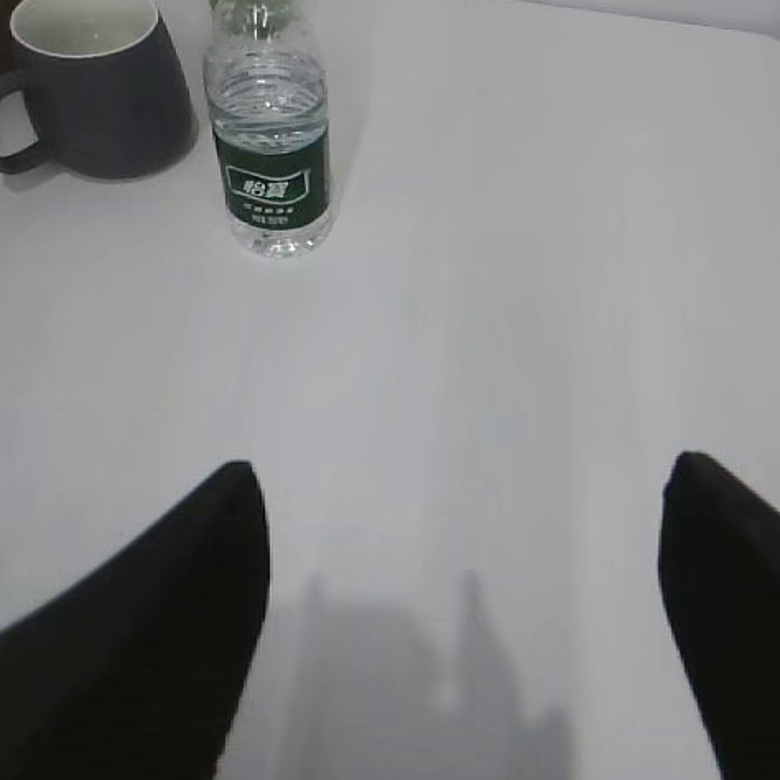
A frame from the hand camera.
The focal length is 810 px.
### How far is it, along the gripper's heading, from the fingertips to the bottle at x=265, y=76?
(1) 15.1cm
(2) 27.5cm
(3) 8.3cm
(2)

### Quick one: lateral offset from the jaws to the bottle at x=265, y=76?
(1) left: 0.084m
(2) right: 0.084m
(1)

